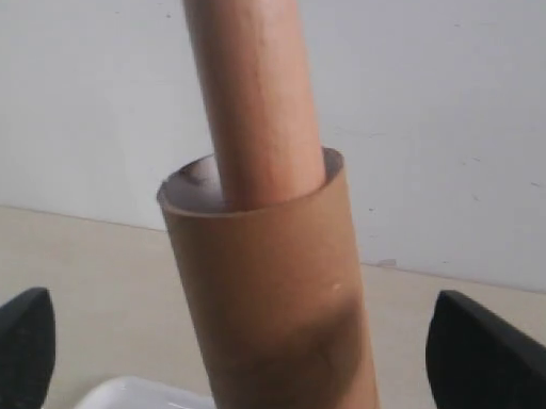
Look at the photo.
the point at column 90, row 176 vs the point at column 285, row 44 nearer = point at column 285, row 44
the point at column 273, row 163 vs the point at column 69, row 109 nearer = point at column 273, row 163
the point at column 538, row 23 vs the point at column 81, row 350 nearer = point at column 538, row 23
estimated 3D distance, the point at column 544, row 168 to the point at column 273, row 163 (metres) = 0.403
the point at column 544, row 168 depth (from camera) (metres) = 0.449
